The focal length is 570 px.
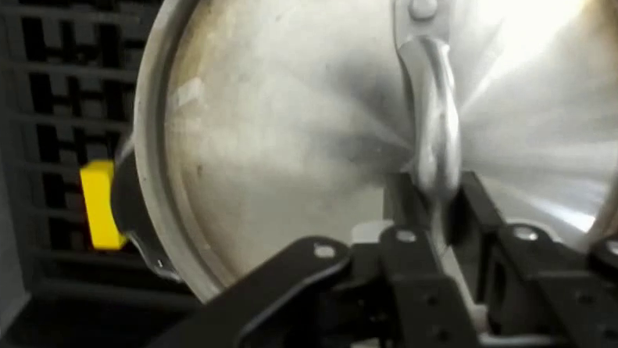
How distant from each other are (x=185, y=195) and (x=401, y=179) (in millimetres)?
82

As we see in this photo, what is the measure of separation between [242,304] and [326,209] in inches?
3.47

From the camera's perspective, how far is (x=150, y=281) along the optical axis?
0.614 m

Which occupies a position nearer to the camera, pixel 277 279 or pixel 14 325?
pixel 277 279

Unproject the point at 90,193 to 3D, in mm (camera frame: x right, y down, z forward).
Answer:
(-205, 18, 548)

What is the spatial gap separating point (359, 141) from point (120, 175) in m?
0.255

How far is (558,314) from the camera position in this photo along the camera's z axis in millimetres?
93

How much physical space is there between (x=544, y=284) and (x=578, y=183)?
4.02 inches

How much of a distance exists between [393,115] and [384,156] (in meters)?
0.014

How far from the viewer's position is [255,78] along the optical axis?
19.4 cm

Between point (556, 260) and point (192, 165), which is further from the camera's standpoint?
point (192, 165)

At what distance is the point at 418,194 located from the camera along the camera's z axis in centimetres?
15.6

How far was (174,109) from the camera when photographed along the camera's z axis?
0.666 feet

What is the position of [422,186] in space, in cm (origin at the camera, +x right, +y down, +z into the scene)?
(3.1, 0.3, 15.8)

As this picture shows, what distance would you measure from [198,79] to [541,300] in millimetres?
139

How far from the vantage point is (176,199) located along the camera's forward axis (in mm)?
205

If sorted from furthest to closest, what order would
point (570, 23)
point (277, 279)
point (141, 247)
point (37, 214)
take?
point (37, 214) > point (141, 247) > point (570, 23) > point (277, 279)

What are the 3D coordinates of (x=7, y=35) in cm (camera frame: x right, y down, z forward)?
(-27.4, -12.6, 52.6)

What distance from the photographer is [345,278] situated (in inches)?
4.68

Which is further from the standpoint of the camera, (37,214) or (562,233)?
(37,214)

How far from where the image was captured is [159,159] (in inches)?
7.99

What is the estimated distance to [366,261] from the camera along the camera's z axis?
127 mm

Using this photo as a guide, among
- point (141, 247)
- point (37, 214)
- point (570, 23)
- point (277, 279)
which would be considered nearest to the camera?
point (277, 279)
